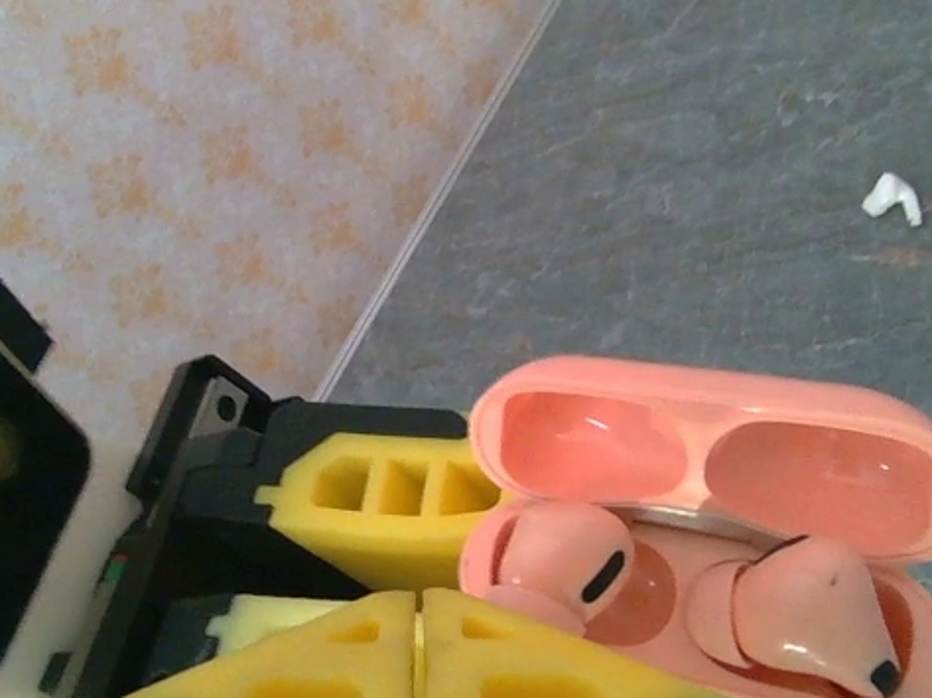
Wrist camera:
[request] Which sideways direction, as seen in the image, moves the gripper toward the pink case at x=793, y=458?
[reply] right
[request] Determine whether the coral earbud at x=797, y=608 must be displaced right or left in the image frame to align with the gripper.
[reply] left
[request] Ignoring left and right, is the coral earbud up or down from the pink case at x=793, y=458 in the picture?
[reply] down
